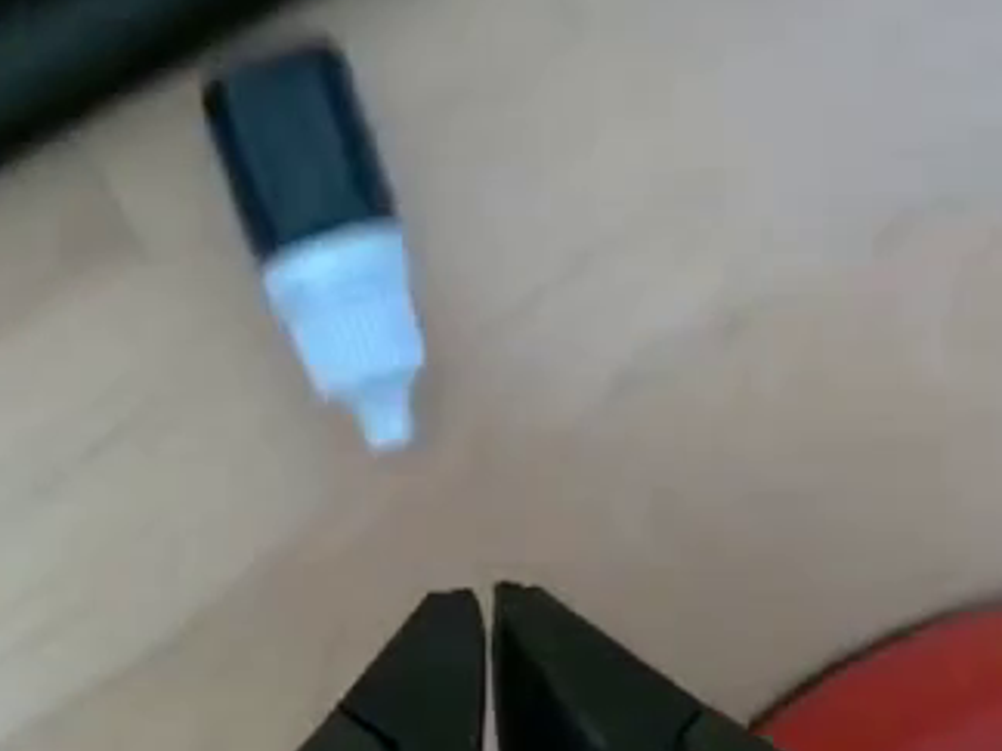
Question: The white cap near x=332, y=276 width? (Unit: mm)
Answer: about 15 millimetres

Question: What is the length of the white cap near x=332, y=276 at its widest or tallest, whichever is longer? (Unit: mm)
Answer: about 28 millimetres

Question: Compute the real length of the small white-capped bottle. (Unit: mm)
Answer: about 50 millimetres

